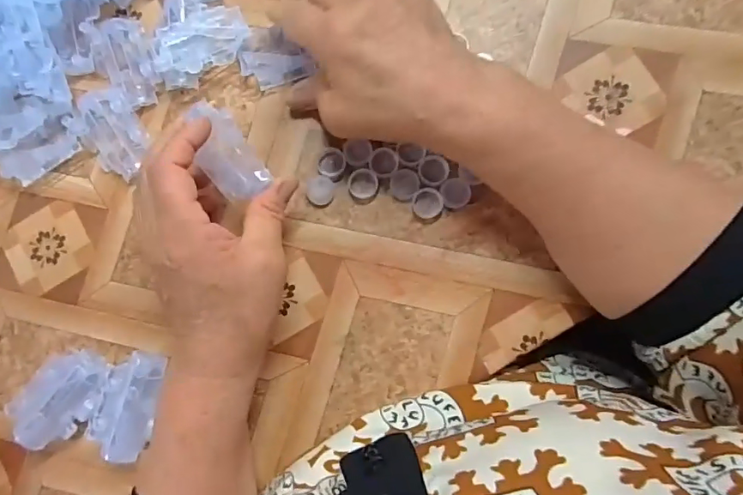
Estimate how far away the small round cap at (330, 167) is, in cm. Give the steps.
Edges: (334, 148), (334, 182)
Real size: about 2.4 cm
Size in the image = 182 - 148 = 34 px
Focal length: about 500 px
Depth = focal length * real size / size in the image = 500 * 2.4 / 34 = 35.3 cm
